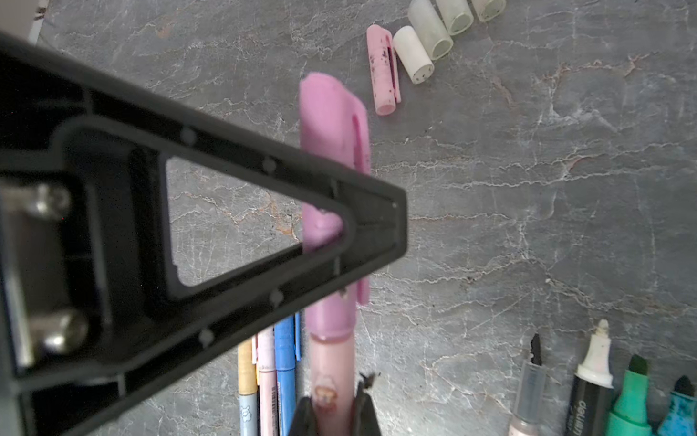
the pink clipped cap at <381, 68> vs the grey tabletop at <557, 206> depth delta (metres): 0.040
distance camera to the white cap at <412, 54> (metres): 0.210
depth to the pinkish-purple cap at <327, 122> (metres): 0.083
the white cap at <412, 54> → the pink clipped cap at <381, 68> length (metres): 0.021
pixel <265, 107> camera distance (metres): 0.265
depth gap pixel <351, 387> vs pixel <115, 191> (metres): 0.027
